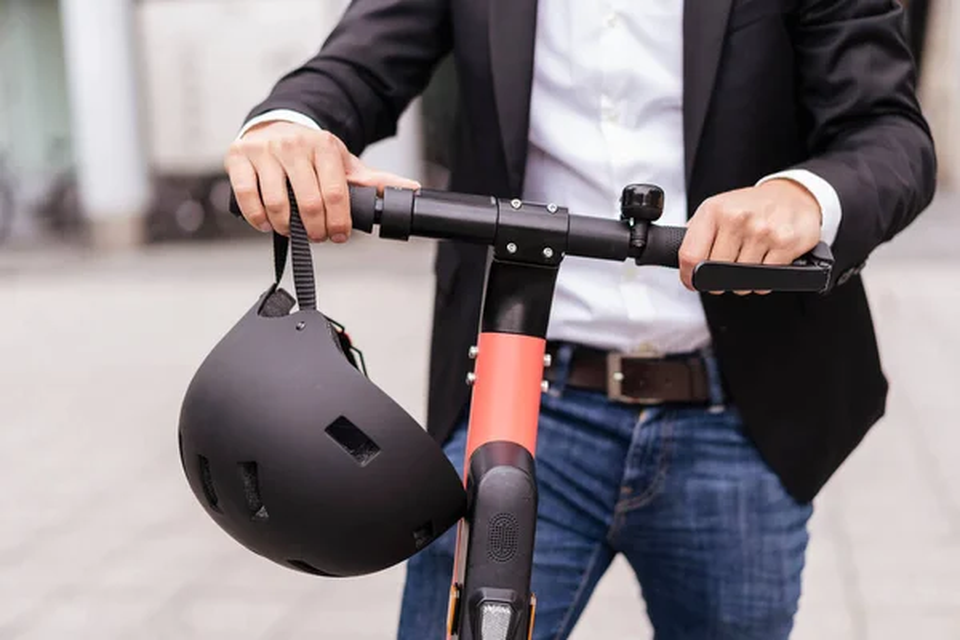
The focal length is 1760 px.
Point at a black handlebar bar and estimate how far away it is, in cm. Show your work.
Location: (567, 234)
Edge pixels: (231, 200), (831, 268)
Apparent size = sqrt((831 - 231)^2 + (268 - 200)^2) = 604 px
Real size: about 46.5 cm
Depth = focal length * real size / apparent size = 1760 * 46.5 / 604 = 135.5 cm
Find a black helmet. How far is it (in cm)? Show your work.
Location: (311, 444)
Edge pixels: (234, 328), (391, 565)
Apparent size = sqrt((391 - 234)^2 + (565 - 328)^2) = 284 px
Real size: about 20.8 cm
Depth = focal length * real size / apparent size = 1760 * 20.8 / 284 = 128.9 cm
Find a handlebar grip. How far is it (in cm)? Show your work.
Location: (356, 207)
Edge pixels: (229, 204), (375, 208)
Apparent size = sqrt((375 - 229)^2 + (208 - 204)^2) = 146 px
Real size: about 11.2 cm
Depth = focal length * real size / apparent size = 1760 * 11.2 / 146 = 135.0 cm
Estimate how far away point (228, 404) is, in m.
1.288
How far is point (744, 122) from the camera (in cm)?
160.3
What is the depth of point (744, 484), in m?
1.709
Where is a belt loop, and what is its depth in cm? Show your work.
Location: (714, 381)
Edge pixels: (708, 348), (719, 412)
Apparent size = sqrt((719 - 708)^2 + (412 - 348)^2) = 65 px
Real size: about 6.3 cm
Depth = focal length * real size / apparent size = 1760 * 6.3 / 65 = 170.6 cm
